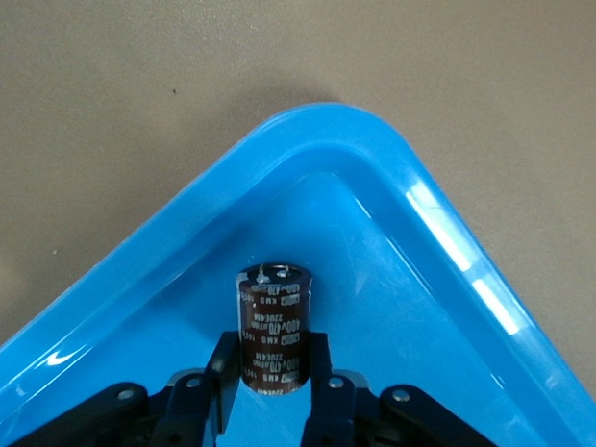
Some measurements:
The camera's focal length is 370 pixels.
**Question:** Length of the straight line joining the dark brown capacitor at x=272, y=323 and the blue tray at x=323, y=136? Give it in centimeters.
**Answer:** The distance is about 7.2 centimeters.

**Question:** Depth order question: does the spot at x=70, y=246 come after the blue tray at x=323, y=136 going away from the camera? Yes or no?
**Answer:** yes

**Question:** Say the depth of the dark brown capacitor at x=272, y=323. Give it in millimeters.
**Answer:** Around 142 millimeters.

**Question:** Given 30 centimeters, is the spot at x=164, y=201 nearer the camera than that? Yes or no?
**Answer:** yes

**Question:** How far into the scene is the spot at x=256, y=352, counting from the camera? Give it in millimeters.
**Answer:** Maybe 145 millimeters.

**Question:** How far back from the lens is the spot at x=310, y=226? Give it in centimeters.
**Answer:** I'd say 16.0 centimeters.

